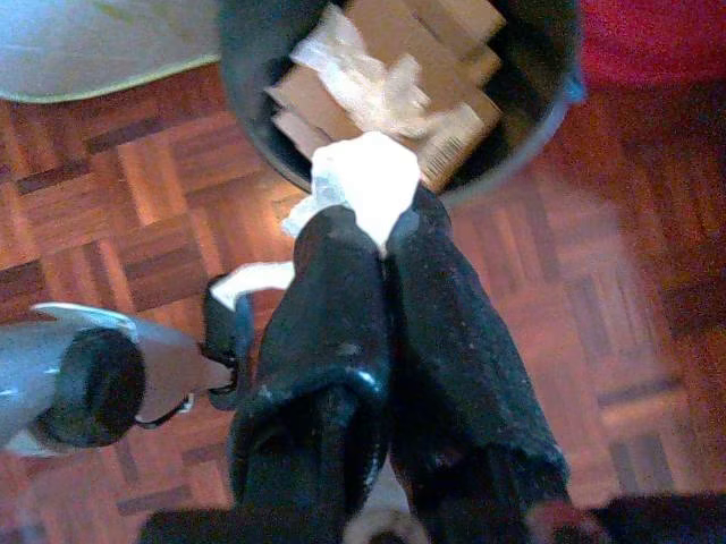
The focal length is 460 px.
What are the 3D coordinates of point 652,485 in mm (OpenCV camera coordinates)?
(425, 315, 656)

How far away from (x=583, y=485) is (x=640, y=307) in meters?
0.28

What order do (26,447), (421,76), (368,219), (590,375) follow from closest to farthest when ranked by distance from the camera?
(368,219) < (26,447) < (421,76) < (590,375)

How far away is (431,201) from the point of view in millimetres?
89

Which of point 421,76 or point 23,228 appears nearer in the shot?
point 421,76

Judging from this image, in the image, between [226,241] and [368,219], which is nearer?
[368,219]

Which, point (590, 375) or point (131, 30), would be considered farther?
point (590, 375)

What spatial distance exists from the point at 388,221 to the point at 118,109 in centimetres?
72.2

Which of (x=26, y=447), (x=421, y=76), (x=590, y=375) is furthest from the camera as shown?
(x=590, y=375)

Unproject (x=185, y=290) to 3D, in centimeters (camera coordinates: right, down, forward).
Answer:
(-26.1, 3.3, 67.9)

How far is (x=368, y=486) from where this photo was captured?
0.06 meters

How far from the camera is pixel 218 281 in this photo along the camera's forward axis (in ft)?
2.17

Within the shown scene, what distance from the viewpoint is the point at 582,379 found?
653 millimetres

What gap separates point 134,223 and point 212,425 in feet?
1.07

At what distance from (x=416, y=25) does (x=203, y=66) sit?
1.158ft

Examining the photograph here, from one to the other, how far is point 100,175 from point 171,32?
24.5 cm

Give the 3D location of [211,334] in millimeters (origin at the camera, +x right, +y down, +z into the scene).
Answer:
(-216, 96, 661)

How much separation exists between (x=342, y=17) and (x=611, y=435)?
65.9 cm

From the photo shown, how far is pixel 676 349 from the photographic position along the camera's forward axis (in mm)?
633

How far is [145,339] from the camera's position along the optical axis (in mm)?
381

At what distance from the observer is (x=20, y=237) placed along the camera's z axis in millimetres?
703

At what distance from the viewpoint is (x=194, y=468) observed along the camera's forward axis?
692 millimetres

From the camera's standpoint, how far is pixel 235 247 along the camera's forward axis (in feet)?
2.20
